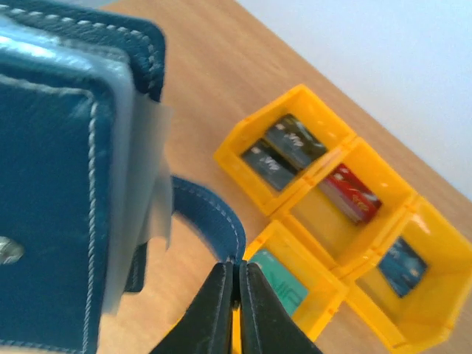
(1) What are the components, in m, of the vector that starts at the fingertips and ends at the silver snap? Use camera axes x right, y up, z forward.
Solution: -0.054, 0.015, -0.026
